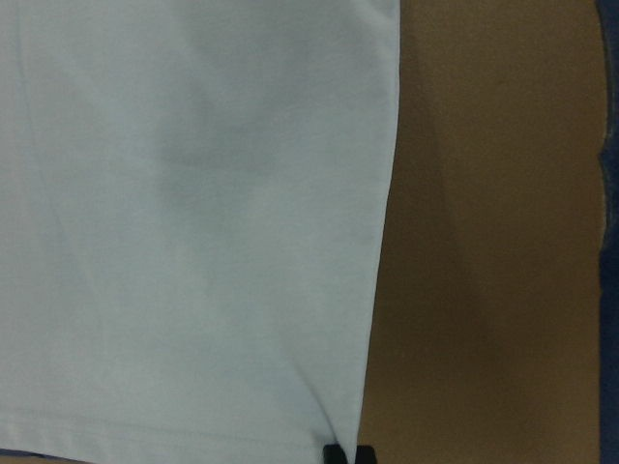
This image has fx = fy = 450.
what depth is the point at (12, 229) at Approximately 236 mm.
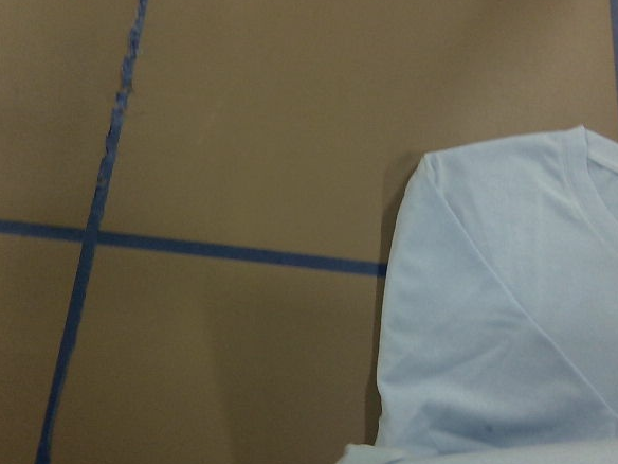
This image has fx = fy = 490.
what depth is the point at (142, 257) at Approximately 350 mm.
